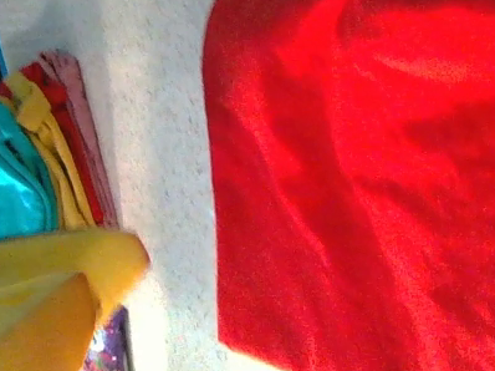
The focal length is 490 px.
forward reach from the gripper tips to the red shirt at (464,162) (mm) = 73
